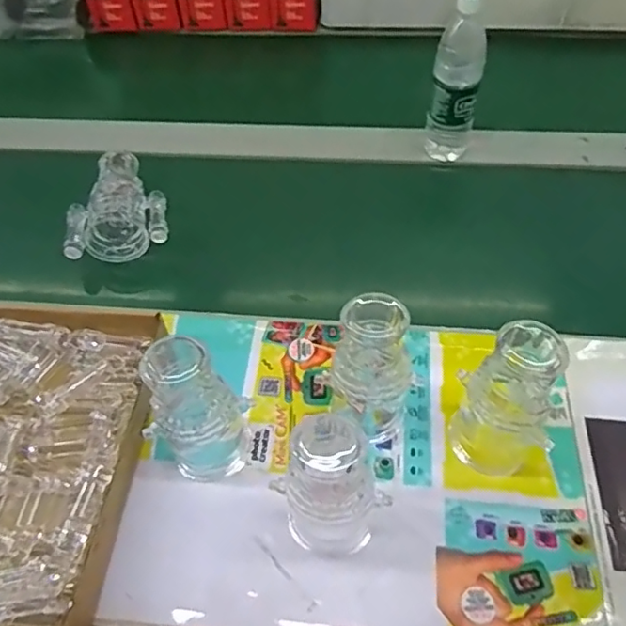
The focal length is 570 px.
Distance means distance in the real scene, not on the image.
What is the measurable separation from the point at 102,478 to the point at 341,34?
3.073 ft

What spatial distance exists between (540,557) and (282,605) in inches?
9.24

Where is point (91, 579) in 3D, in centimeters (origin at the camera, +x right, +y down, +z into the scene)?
(-18.7, 22.5, 48.1)

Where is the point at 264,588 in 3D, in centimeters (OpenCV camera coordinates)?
(-4.3, 24.6, 50.9)

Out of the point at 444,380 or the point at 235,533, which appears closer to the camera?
the point at 235,533

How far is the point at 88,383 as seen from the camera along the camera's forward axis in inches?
23.65

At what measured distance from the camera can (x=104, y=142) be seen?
967 millimetres

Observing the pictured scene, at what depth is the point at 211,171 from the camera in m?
0.84

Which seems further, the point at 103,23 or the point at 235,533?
the point at 103,23

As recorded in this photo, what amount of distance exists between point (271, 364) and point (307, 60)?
795mm

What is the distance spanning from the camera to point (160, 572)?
51.9 cm

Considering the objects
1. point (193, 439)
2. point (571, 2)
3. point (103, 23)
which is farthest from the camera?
point (103, 23)

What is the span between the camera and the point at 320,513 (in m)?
0.44

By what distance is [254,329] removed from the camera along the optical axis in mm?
672

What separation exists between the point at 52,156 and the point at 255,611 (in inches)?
35.09

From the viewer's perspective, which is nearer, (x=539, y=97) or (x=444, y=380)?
(x=444, y=380)

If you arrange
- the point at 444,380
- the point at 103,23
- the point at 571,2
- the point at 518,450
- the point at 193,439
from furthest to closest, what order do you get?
the point at 103,23, the point at 571,2, the point at 444,380, the point at 518,450, the point at 193,439

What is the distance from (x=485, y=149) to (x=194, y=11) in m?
0.64

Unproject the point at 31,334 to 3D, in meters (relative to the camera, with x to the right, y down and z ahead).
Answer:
(-0.315, 0.024, 0.638)

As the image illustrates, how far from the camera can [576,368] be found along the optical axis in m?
0.62

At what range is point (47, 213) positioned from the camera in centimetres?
116.1

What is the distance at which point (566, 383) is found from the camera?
2.002ft

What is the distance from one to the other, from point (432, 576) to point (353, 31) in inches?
38.63
